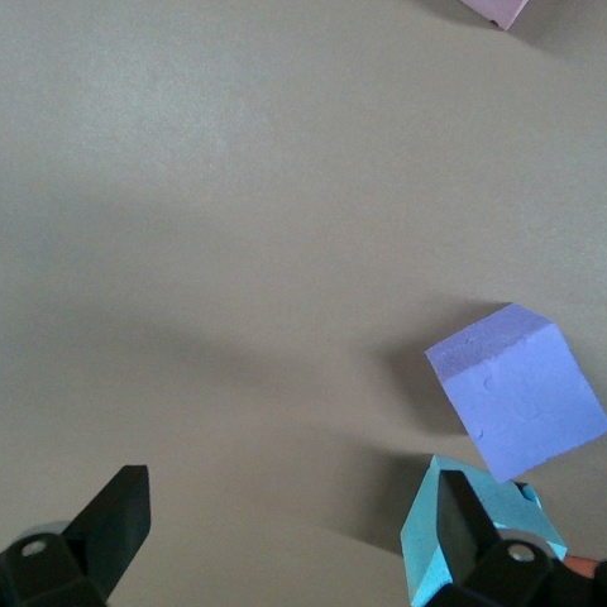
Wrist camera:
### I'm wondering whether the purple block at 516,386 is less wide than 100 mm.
Yes

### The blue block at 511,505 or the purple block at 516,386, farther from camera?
The blue block

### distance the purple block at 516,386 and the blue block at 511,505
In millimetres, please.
~79 mm

